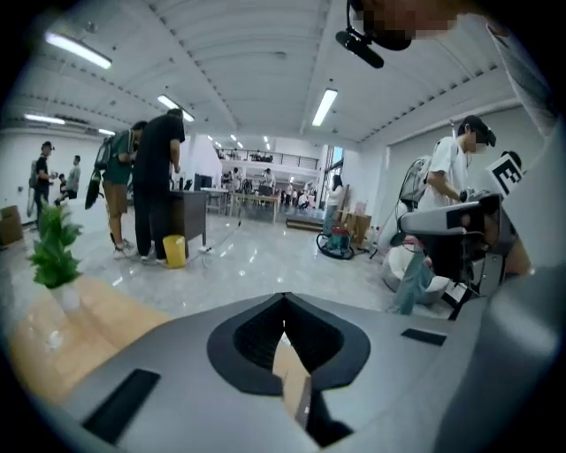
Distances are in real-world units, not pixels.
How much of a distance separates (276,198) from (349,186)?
2.601 m

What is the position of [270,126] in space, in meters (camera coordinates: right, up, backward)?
(-0.354, 2.912, -3.269)

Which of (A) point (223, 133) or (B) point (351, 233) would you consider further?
(A) point (223, 133)

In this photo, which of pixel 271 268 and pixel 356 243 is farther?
pixel 356 243

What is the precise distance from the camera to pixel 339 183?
9.282ft

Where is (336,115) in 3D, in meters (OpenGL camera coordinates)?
(1.194, 2.510, -2.341)

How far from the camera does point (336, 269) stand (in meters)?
1.586

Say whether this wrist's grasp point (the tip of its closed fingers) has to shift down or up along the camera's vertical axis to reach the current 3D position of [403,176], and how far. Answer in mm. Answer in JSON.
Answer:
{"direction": "up", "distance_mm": 1164}

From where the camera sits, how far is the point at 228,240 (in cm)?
201.5

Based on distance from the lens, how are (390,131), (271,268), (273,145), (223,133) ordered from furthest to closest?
(273,145)
(223,133)
(390,131)
(271,268)

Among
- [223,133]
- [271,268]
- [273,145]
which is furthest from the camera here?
[273,145]

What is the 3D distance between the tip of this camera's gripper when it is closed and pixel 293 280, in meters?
1.250

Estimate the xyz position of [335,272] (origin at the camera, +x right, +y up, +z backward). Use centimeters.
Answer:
(63.1, -53.2, -149.7)

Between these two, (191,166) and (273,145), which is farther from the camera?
(273,145)

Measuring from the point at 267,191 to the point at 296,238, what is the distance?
2.108m

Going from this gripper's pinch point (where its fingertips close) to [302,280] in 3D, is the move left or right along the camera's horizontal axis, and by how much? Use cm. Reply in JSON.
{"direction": "right", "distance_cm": 18.6}

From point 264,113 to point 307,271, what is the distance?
354.7cm

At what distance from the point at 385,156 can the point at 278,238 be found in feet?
10.348

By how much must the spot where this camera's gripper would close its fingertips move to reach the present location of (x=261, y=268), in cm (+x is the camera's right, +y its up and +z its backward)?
(-23.6, -37.7, -128.5)

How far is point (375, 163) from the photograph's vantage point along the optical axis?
9.244 ft

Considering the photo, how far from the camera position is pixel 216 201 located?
158.69 inches

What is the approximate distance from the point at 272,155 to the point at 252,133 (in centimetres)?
187.2

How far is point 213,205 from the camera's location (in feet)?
12.578

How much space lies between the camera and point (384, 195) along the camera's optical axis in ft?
8.915

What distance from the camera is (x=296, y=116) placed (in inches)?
104.50

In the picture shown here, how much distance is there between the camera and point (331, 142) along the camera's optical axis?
3378 millimetres

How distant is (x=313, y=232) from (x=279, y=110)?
3041 mm
